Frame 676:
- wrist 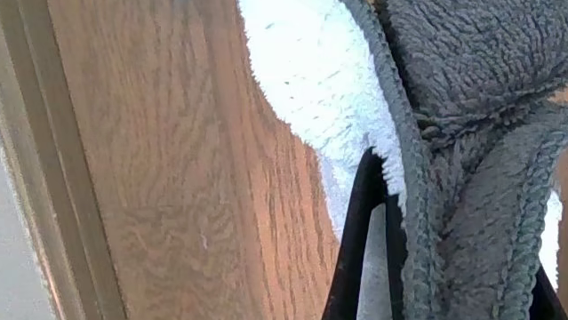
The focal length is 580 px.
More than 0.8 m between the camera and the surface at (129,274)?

No.

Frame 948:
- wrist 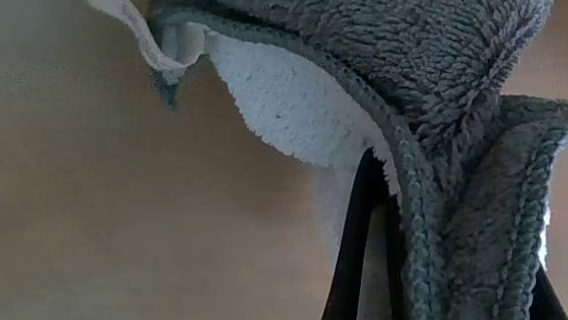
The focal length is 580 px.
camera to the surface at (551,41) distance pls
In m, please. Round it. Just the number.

0.28

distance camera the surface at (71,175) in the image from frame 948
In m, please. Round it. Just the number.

0.22

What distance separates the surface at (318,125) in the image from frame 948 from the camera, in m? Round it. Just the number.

0.14

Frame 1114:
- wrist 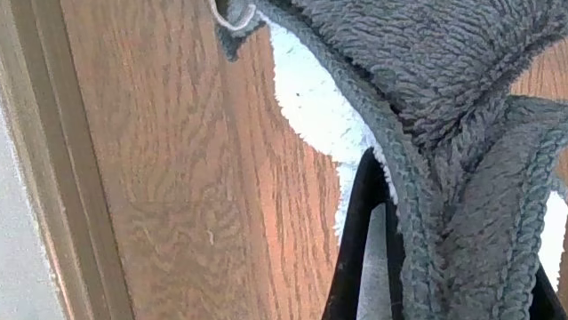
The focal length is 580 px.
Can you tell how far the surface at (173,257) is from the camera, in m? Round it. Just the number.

0.55

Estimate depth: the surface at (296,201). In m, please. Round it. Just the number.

0.51

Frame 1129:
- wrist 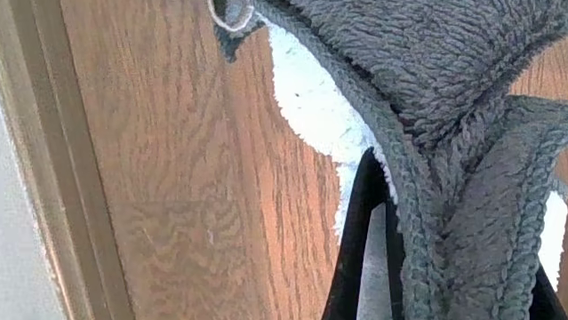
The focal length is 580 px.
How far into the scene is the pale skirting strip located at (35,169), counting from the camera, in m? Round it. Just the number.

0.47

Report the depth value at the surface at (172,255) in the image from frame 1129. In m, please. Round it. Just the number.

0.55

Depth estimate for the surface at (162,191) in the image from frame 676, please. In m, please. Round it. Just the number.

0.52

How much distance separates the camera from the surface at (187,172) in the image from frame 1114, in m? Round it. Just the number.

0.52

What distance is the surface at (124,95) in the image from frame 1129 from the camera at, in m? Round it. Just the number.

0.50

